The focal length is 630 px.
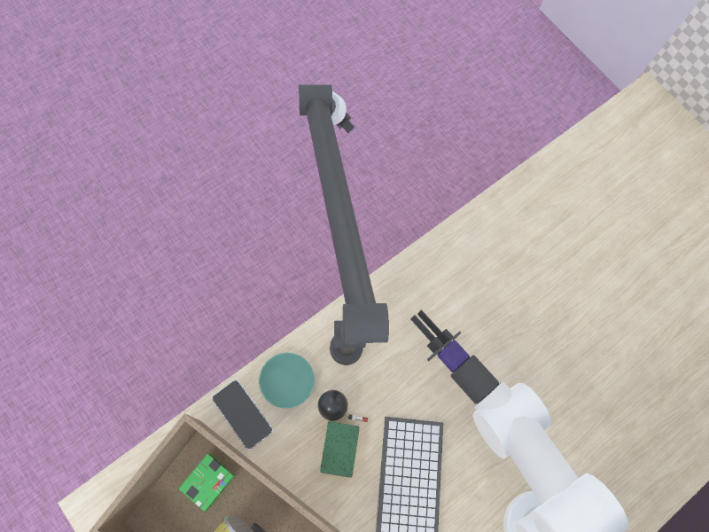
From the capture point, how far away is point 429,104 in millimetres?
2373

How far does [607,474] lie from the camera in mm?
1386

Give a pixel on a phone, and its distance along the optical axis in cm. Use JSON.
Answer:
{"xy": [242, 414], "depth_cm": 137.2}

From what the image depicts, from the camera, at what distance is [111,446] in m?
1.93

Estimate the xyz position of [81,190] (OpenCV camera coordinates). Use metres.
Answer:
(-0.949, -0.264, 2.183)

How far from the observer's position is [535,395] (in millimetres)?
1257

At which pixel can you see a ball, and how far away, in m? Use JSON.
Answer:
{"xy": [332, 405], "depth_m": 1.332}

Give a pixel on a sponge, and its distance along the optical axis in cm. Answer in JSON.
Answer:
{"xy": [339, 449], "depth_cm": 133.3}

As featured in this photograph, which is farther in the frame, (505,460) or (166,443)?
(505,460)

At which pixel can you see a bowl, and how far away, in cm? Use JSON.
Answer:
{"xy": [286, 380], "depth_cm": 140.5}

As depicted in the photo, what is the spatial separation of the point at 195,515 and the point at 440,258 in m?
0.79

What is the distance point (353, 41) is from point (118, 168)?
1009 mm

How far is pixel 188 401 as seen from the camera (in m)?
1.98

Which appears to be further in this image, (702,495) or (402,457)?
(702,495)

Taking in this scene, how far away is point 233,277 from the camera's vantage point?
2116mm

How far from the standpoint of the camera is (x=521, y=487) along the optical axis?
1.37m

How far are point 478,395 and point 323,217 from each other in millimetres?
1083

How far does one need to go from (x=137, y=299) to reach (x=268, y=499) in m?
1.00

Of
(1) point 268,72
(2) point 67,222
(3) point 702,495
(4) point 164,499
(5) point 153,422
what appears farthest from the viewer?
(1) point 268,72

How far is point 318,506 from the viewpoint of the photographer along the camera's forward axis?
1.33m

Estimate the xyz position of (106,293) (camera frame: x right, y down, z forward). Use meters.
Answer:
(-0.820, 0.089, 2.075)
